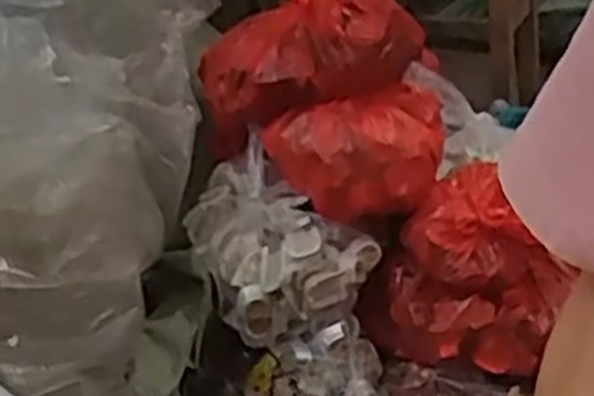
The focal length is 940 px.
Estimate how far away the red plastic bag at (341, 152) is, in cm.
113.0
